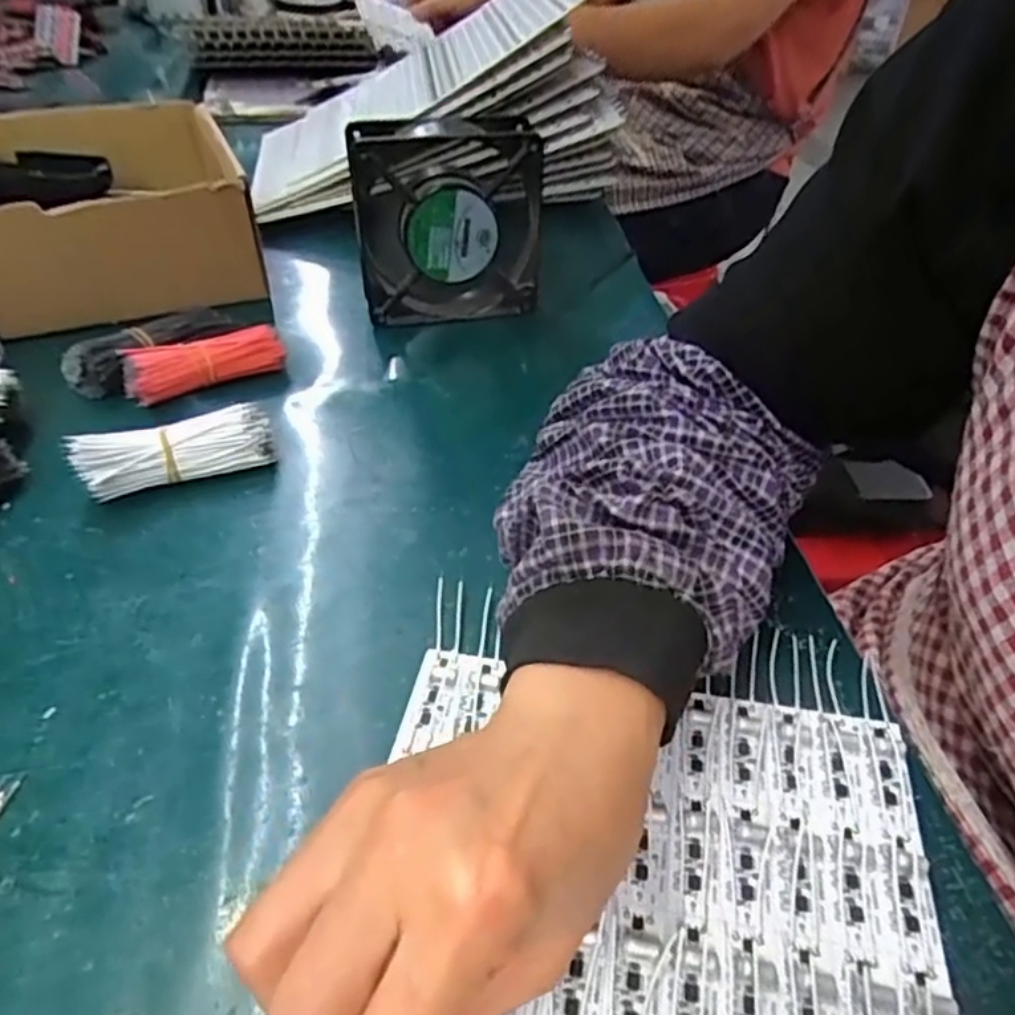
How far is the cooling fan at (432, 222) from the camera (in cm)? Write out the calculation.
Opposite edges: (446, 117), (446, 322)
True size: about 13.8 cm
Size in pixels = 322 - 117 = 205 px
Focal length: about 760 px
Distance from the camera = focal length * true size / size in pixels = 760 * 13.8 / 205 = 51.2 cm
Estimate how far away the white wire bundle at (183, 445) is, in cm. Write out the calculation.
Opposite edges: (74, 472), (273, 433)
True size: about 10.8 cm
Size in pixels = sqrt((273 - 74)^2 + (472 - 433)^2) = 203 px
Distance from the camera = focal length * true size / size in pixels = 760 * 10.8 / 203 = 40.4 cm
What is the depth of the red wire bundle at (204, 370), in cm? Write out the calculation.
Opposite edges: (124, 381), (285, 349)
True size: about 10.1 cm
Size in pixels = sqrt((285 - 124)^2 + (381 - 349)^2) = 164 px
Distance from the camera = focal length * true size / size in pixels = 760 * 10.1 / 164 = 46.8 cm
